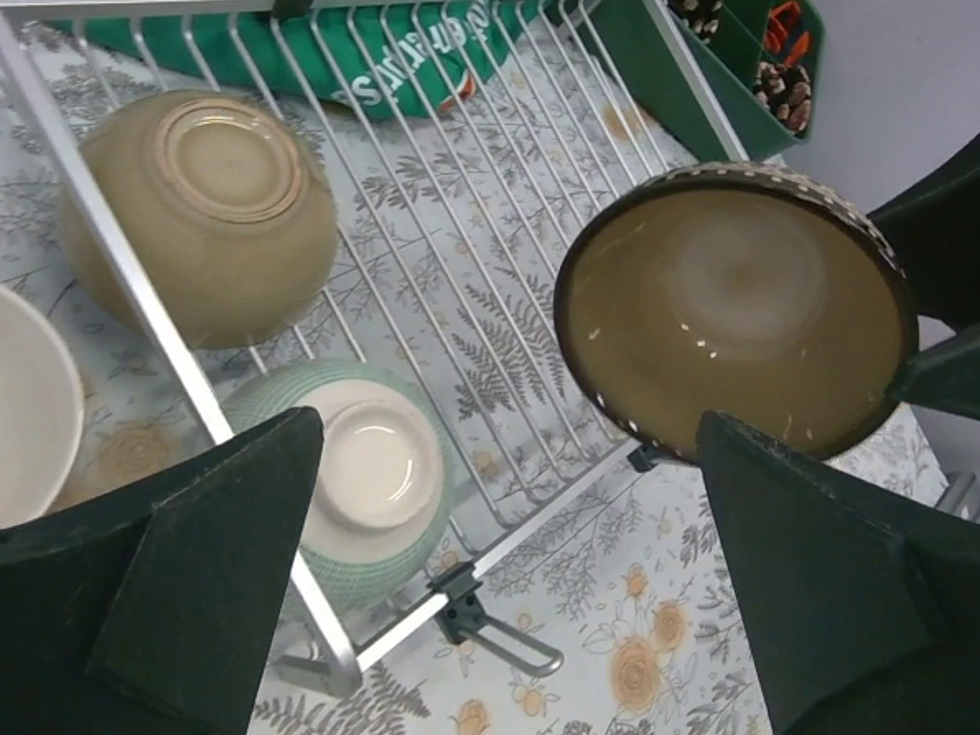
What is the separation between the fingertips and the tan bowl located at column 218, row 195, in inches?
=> about 6.1 in
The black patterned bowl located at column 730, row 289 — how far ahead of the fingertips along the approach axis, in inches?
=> about 2.6 in
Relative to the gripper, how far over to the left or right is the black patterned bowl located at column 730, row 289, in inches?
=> 2.8 in right
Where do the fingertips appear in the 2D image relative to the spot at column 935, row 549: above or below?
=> above
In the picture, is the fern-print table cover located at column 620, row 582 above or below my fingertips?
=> below
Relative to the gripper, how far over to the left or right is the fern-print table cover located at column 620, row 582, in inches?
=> 2.7 in right
